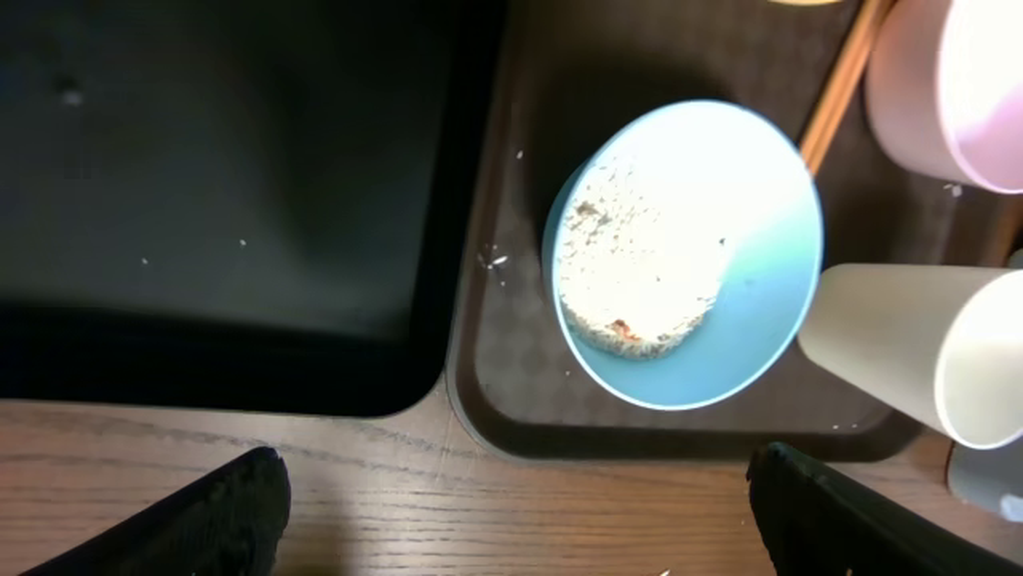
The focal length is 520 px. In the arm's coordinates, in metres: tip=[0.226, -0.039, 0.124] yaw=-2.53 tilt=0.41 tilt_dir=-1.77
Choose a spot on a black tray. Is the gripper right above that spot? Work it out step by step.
Black tray: at (154, 87)
Going straight down, the gripper lands at: (419, 318)
Error right in the image: about -0.089 m
Error up in the image: about 0.087 m
Image right, in the arm's axes = (cos(yaw), sin(yaw)) = (cos(-2.53), sin(-2.53)) = (-0.819, -0.574)
Image up, in the arm's axes = (-sin(yaw), cos(yaw)) = (0.574, -0.819)
Move = error right * image right + error up * image up = -0.089 * (-0.819, -0.574) + 0.087 * (0.574, -0.819) = (0.123, -0.020) m
New position = tip + move = (0.226, -0.039) + (0.123, -0.020) = (0.349, -0.059) m
Distance to move = sqrt(0.123^2 + (-0.020)^2) = 0.125 m
Lined up (within 0.02 m)? 0.125 >= 0.02, so no
